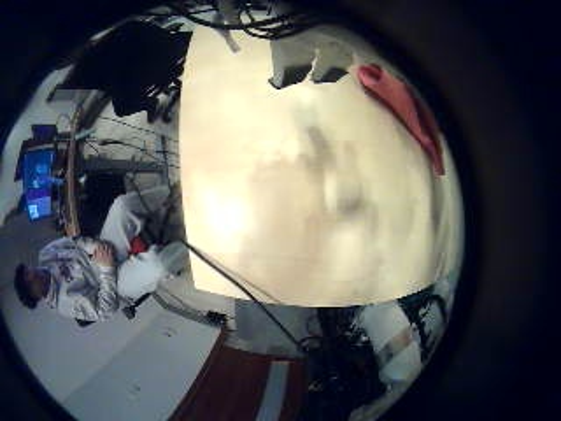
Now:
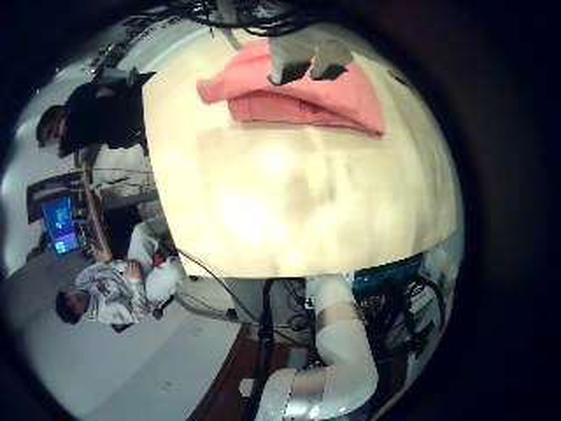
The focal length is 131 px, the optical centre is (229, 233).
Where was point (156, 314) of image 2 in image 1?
[127, 313]
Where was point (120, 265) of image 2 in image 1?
[89, 245]
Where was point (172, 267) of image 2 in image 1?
[156, 259]
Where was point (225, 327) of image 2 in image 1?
[202, 330]
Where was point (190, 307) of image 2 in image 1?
[164, 304]
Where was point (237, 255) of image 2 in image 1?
[314, 271]
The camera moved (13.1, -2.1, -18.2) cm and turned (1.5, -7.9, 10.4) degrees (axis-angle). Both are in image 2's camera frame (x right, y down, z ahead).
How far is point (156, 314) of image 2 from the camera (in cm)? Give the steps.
In image 1: (127, 313)
Lens distortion: too large to triangulate
Estimated depth ~ 93.6 cm
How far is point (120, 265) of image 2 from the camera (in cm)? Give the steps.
In image 1: (89, 245)
Lens distortion: too large to triangulate
Estimated depth ~ 78.4 cm
